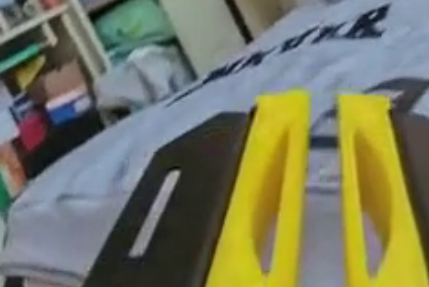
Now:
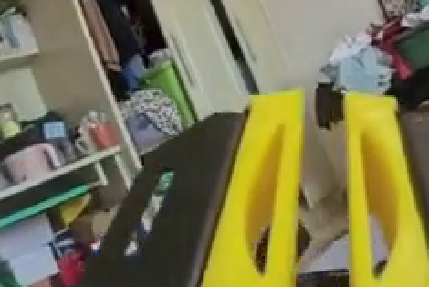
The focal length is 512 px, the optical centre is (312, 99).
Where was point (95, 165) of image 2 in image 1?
[43, 25]
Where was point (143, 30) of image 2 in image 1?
out of view
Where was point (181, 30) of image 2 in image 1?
out of view
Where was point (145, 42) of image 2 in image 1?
out of view
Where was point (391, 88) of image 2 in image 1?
out of view
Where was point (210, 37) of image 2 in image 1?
out of view
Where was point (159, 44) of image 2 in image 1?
out of view
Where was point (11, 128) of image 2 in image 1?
out of view
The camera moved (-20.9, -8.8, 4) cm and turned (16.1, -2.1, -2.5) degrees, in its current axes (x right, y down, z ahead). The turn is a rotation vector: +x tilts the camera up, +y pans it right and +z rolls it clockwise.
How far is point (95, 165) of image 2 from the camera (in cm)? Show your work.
Same point in image 1: (43, 25)
Lens distortion: too large to triangulate
Depth ~ 258.6 cm
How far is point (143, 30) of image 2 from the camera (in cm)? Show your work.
Same point in image 1: out of view, so can't triangulate
Depth ~ 312.0 cm
